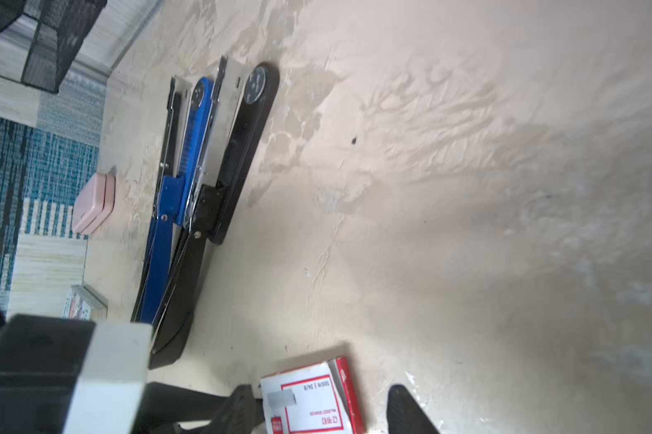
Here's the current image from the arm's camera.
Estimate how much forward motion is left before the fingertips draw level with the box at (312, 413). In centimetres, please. The box at (312, 413): 4.5 cm.
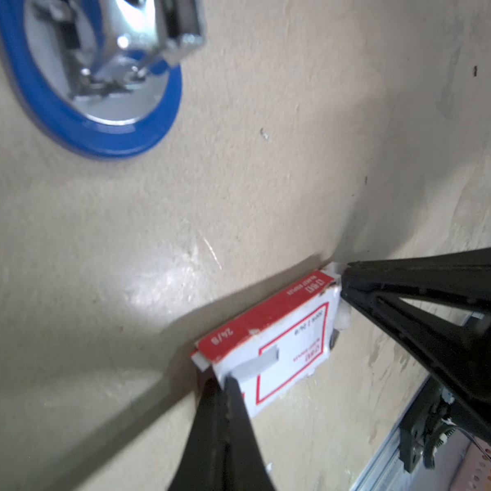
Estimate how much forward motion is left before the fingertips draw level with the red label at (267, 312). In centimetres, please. The red label at (267, 312): 2.0 cm.
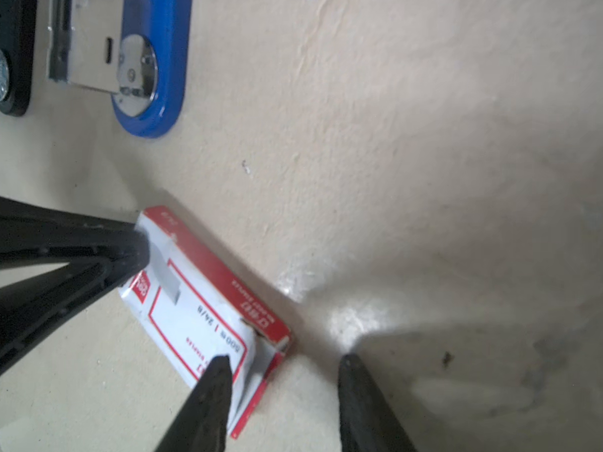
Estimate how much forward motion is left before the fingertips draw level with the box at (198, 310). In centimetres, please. The box at (198, 310): 2.3 cm.
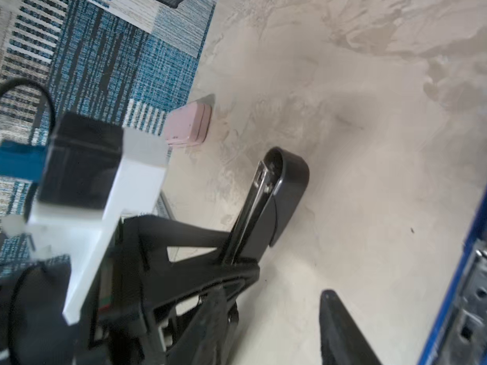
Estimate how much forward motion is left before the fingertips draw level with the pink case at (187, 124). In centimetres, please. The pink case at (187, 124): 37.1 cm.
